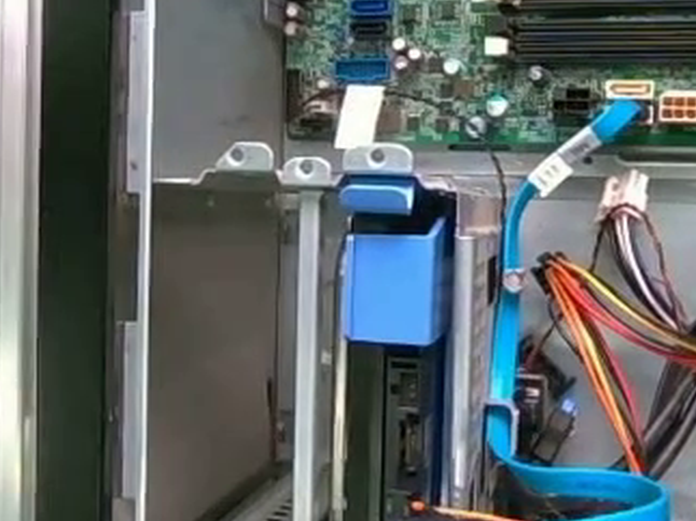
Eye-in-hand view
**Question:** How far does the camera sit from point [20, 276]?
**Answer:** Its depth is about 42.2 cm.

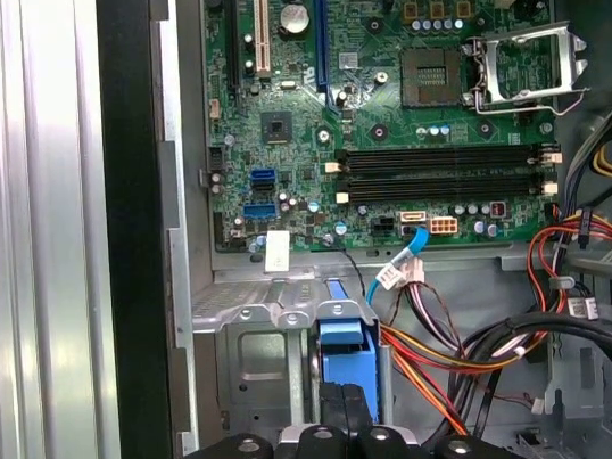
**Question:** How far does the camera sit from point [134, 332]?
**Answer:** Its depth is about 16.2 cm.

